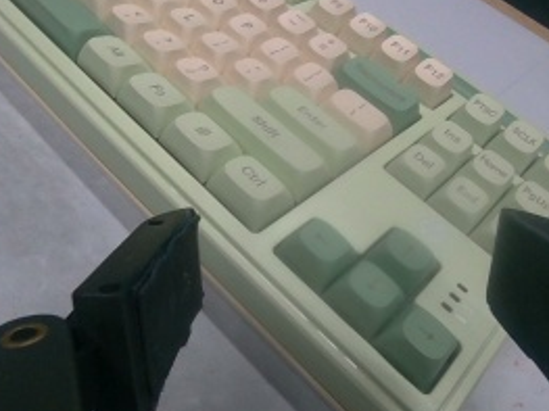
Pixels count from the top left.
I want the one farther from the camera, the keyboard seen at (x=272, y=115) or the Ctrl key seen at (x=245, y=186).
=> keyboard
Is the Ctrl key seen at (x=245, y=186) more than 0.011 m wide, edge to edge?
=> Yep
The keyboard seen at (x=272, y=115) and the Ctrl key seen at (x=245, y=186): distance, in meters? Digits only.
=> 0.039
